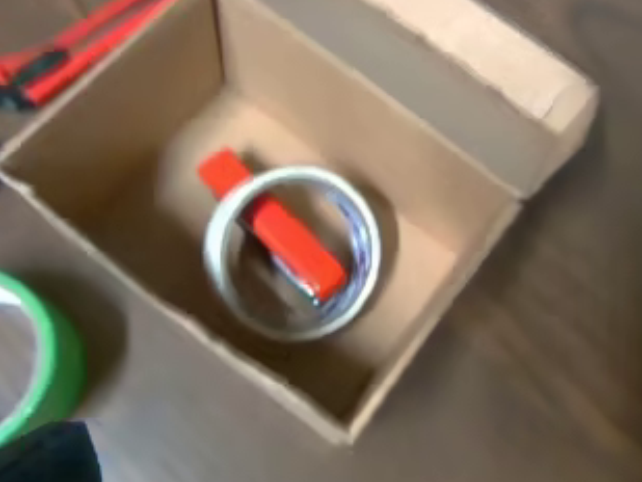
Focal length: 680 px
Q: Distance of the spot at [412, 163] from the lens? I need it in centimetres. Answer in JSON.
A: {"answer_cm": 35.1}
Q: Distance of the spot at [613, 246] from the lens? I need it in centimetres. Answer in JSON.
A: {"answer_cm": 40.8}
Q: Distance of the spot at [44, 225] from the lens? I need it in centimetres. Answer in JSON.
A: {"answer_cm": 39.4}
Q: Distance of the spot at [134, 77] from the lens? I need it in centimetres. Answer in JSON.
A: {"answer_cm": 33.8}
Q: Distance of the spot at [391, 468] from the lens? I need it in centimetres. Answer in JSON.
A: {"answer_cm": 36.2}
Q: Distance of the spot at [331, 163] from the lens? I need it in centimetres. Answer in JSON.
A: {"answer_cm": 41.3}
